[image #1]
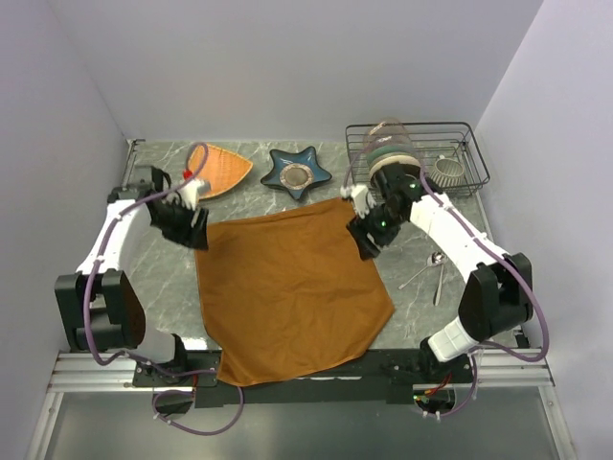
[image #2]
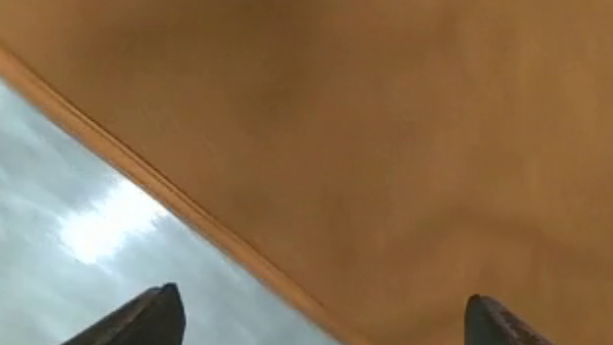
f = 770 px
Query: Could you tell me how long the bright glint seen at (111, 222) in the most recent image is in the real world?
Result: 0.032m, roughly.
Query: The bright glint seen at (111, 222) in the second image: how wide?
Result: It measures about 0.018m.
